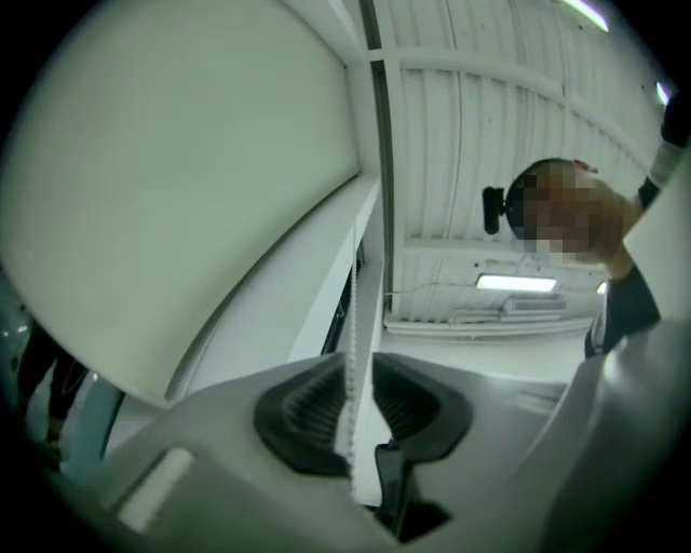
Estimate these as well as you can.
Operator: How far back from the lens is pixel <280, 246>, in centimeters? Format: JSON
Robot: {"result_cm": 38.3}
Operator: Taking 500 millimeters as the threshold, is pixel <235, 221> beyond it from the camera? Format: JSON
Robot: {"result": false}
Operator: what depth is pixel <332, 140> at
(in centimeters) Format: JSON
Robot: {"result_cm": 56.5}
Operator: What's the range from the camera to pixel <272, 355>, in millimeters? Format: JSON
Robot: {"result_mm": 180}
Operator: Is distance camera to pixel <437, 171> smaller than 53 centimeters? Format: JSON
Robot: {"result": false}
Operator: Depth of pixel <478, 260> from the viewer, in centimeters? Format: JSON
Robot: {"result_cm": 158.6}
